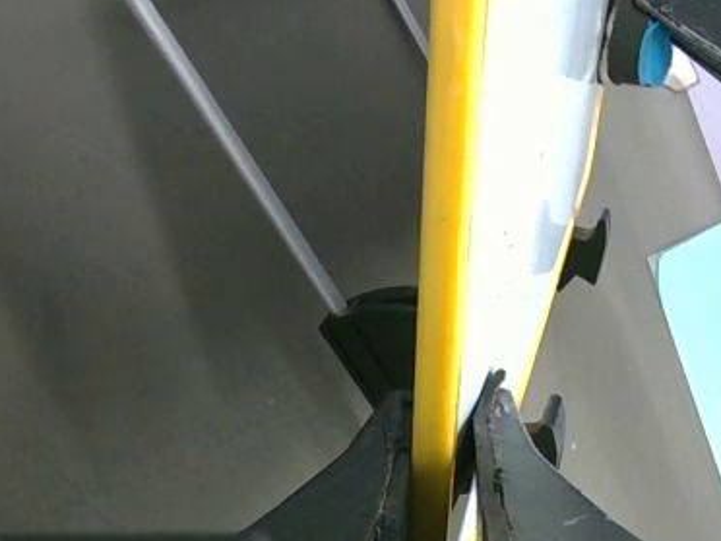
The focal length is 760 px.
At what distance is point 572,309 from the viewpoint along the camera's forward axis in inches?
13.85

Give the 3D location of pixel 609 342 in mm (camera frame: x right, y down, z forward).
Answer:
(128, 37, 377)

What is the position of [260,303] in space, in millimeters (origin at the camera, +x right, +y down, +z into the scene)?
(-25, 9, 199)

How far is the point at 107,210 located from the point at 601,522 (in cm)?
12.8

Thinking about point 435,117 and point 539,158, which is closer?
point 435,117

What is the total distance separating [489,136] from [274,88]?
142mm

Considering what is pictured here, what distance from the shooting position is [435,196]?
93 millimetres

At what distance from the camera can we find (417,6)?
31.9 cm

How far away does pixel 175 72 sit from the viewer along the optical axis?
0.201 meters

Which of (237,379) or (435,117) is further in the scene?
(237,379)

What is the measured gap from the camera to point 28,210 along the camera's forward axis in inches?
6.26

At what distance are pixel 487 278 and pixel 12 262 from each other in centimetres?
9.3

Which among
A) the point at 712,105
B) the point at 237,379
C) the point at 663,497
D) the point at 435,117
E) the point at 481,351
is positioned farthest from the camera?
the point at 712,105

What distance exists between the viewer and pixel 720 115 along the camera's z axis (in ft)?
2.422

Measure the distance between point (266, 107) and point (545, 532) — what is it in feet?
0.555

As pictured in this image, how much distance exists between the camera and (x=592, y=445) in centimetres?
32.5

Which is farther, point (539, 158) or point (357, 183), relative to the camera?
point (357, 183)

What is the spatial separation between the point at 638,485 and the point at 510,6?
310mm

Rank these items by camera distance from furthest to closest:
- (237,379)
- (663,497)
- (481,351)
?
(663,497) > (237,379) > (481,351)

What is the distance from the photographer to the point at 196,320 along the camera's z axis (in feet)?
0.598

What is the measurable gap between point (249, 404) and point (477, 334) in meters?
0.087

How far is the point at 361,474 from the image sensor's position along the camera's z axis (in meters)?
0.102

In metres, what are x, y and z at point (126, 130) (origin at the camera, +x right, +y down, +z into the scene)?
(-0.054, -0.032, 0.184)
